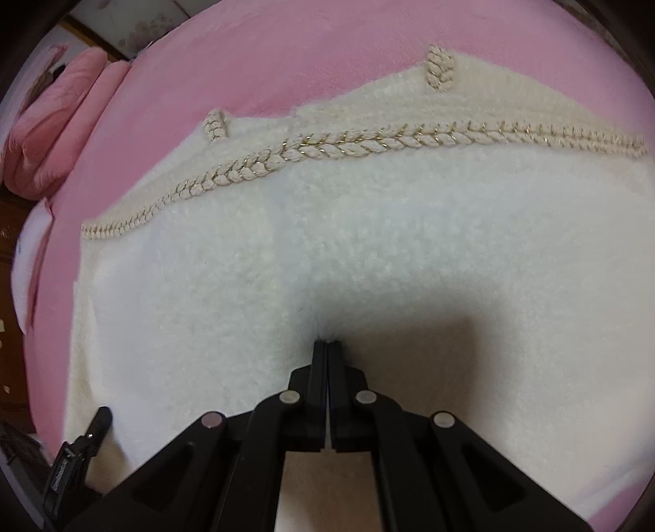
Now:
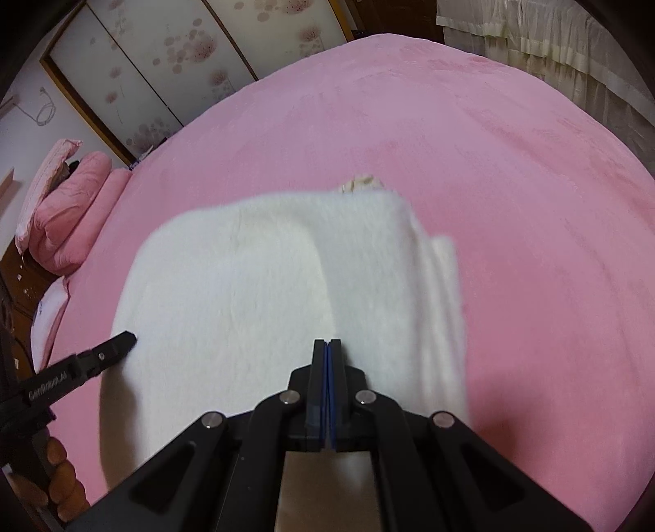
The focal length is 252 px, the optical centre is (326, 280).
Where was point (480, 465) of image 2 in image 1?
on the gripper
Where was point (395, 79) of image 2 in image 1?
out of view
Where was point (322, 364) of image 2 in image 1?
on the gripper
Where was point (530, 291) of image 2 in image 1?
out of view
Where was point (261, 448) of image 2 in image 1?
on the gripper
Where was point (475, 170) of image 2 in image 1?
out of view
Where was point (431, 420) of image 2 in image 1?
on the gripper
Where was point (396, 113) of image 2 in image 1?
out of view
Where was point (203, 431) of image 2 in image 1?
on the gripper
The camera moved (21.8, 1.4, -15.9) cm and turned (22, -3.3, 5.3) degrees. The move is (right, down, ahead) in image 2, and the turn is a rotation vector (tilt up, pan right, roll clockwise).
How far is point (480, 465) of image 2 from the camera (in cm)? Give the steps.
Same point in image 1: it moves with the camera, so can't triangulate
Depth ≈ 4.8 cm
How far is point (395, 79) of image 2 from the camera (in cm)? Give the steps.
Same point in image 1: out of view, so can't triangulate
Depth ≈ 33.2 cm
